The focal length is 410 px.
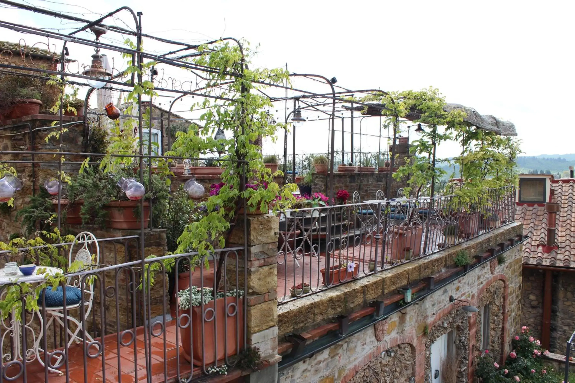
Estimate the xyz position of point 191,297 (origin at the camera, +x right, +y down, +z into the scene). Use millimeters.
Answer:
(-710, 785, 3057)

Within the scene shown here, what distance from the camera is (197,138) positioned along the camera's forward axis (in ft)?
10.5

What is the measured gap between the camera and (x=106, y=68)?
5.69 metres

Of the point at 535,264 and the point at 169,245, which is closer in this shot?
the point at 169,245

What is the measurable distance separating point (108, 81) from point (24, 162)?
1.85 metres

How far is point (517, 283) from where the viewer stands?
33.4 feet

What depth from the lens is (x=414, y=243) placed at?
6059mm

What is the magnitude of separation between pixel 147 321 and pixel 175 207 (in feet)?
5.59

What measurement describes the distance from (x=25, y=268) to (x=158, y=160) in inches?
68.0

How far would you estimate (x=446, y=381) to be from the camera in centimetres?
768

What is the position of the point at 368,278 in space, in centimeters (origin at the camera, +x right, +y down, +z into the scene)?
(99, 107, 509)

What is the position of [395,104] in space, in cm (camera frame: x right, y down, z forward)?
(176, -142, 674)

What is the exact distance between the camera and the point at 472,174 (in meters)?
8.26

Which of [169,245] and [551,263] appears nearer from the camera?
[169,245]

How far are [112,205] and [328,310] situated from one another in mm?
2562

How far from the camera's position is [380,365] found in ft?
17.3

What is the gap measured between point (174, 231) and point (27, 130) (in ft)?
9.07

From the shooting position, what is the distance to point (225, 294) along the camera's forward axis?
130 inches

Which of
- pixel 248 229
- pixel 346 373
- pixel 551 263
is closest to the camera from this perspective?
pixel 248 229

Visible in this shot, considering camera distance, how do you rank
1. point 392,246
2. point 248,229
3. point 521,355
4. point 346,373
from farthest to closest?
point 521,355 → point 392,246 → point 346,373 → point 248,229

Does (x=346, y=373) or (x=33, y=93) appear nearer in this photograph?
(x=346, y=373)

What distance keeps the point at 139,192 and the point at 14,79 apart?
15.6 feet

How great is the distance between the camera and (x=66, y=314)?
2471 mm
